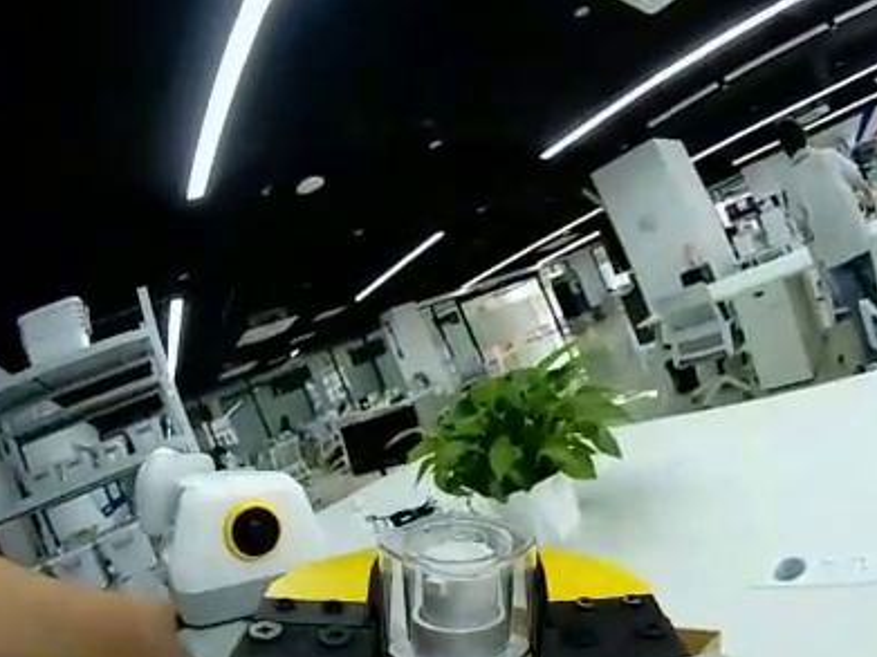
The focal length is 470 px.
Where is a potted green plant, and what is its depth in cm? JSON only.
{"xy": [523, 433], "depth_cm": 74.0}
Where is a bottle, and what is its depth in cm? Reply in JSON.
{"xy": [456, 635], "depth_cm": 8.2}
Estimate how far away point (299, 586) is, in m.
0.085
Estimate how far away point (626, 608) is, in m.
0.075
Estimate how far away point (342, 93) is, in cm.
231.6
